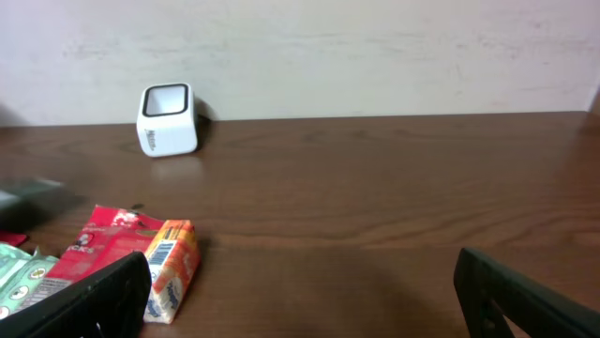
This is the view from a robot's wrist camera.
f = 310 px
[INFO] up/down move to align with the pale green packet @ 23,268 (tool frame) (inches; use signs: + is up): -5.0
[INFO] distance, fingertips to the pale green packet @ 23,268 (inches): 12.3
